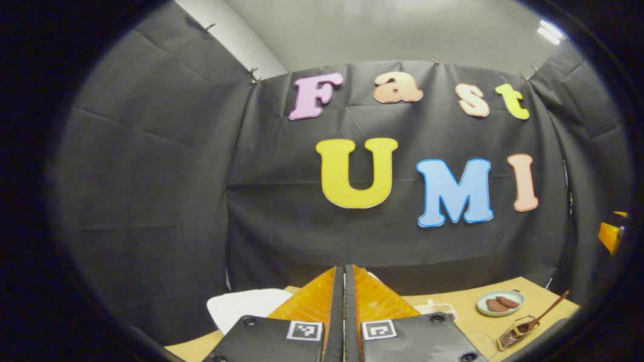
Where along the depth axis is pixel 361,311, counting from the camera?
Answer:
approximately 0.073 metres
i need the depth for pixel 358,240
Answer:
approximately 0.745 metres
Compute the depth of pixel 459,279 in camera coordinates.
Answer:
approximately 0.556 metres
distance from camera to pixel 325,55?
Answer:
approximately 2.323 metres
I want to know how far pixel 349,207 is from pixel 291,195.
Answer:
approximately 0.271 metres
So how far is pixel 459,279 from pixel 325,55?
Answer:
approximately 3.209 metres
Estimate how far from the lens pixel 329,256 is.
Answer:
approximately 0.765 metres
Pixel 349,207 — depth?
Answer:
approximately 0.778 metres
